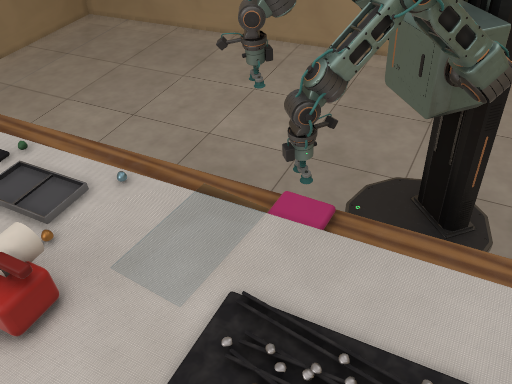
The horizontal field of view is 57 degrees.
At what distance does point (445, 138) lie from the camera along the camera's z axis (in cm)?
164.6

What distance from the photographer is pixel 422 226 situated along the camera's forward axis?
184.4 centimetres

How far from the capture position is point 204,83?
3434mm

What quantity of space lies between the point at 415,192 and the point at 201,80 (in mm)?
1999

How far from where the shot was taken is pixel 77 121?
3.147 meters

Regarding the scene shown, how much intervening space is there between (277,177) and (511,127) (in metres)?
1.411

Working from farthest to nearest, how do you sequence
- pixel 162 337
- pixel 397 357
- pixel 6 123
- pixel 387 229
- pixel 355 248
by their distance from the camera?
1. pixel 6 123
2. pixel 387 229
3. pixel 355 248
4. pixel 162 337
5. pixel 397 357

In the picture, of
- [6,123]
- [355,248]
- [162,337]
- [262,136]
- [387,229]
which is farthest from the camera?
[262,136]

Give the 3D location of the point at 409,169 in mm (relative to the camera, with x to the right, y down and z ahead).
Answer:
(816, -120, 2519)

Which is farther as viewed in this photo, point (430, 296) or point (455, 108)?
point (455, 108)

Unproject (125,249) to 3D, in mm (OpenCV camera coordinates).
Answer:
(-323, 142, 1172)

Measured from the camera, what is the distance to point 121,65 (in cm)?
376.8

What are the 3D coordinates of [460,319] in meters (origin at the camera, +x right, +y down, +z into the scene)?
(0.413, 0.257, 0.957)

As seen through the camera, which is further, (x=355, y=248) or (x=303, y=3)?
(x=303, y=3)

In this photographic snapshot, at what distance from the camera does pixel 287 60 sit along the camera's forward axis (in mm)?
3627

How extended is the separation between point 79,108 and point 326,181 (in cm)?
185.2

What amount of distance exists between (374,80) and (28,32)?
3.053m

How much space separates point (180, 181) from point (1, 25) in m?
3.441

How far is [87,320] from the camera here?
1018 mm

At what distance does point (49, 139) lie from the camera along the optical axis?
168.1 centimetres

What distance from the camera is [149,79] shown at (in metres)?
3.545

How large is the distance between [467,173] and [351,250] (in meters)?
0.725

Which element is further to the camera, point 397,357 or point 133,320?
point 133,320
